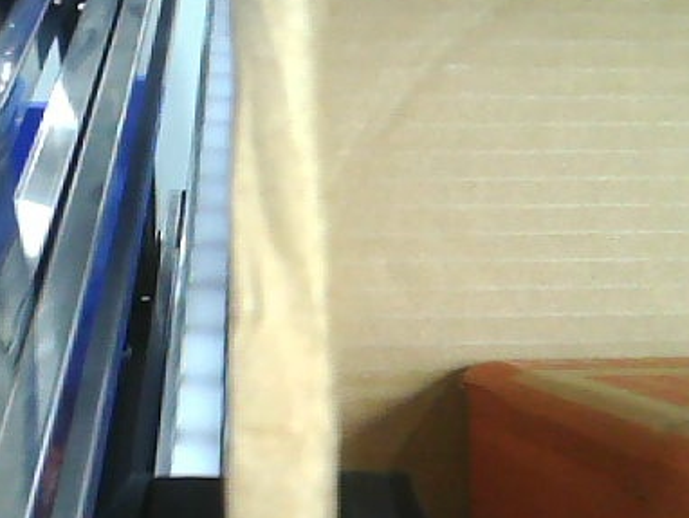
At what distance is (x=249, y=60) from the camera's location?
76mm

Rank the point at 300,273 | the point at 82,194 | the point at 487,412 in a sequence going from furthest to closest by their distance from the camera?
the point at 82,194 > the point at 487,412 > the point at 300,273

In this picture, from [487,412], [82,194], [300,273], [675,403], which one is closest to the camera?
[300,273]

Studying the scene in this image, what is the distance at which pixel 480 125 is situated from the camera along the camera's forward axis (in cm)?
26.3

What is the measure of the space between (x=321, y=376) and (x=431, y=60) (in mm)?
200

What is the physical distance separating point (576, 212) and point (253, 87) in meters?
0.202

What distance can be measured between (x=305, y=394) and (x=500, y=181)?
19.6 centimetres

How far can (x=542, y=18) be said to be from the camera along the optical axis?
0.873ft

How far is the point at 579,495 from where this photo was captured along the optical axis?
18.9cm

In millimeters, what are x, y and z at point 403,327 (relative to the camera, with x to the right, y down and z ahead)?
(17, 20, 259)

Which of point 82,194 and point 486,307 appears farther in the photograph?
point 82,194

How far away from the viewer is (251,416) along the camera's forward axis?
2.96 inches

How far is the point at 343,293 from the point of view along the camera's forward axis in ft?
0.852

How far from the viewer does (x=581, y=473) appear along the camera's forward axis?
7.36 inches

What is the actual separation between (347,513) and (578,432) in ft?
0.330

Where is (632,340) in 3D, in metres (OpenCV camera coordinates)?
(0.080, 0.023, 0.261)

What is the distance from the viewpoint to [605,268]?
265 millimetres

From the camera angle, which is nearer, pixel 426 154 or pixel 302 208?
pixel 302 208

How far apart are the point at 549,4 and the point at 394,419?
12.7cm

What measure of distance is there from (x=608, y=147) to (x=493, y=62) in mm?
41

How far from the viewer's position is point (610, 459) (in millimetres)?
172

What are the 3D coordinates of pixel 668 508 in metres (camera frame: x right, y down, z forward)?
(0.053, 0.041, 0.153)
